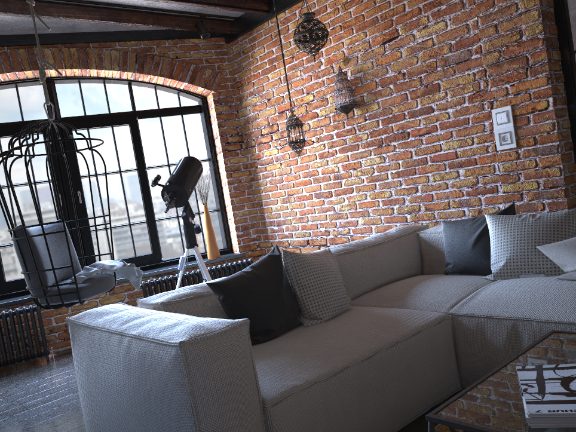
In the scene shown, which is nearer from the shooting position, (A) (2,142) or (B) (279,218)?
(B) (279,218)

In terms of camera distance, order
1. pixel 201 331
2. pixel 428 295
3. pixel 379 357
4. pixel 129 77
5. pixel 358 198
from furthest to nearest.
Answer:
1. pixel 129 77
2. pixel 358 198
3. pixel 428 295
4. pixel 379 357
5. pixel 201 331

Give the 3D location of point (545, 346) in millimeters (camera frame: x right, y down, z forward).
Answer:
(825, 419, 1702)

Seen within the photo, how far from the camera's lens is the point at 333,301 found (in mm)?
2558

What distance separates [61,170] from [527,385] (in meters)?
4.48

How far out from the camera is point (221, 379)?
1593mm

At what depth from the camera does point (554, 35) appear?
10.3 ft

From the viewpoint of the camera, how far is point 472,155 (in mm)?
3475

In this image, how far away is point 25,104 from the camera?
38699 millimetres

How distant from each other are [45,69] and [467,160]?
276 cm

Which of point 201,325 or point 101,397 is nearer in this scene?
point 201,325

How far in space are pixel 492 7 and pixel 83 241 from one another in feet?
12.7

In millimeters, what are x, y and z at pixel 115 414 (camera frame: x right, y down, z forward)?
(-619, 714, 1888)

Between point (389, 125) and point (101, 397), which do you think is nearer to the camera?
point (101, 397)

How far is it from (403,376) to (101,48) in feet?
13.2

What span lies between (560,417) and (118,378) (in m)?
1.39

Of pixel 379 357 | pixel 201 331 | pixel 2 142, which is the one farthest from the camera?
pixel 2 142

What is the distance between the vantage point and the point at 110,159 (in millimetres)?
40735

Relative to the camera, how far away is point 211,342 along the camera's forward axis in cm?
160

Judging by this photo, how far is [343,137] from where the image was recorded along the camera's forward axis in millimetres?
4293

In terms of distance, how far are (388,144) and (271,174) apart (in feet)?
4.59

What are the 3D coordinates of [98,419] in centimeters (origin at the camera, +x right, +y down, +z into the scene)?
(-73, 79, 203)

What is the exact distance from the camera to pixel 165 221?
4183 centimetres
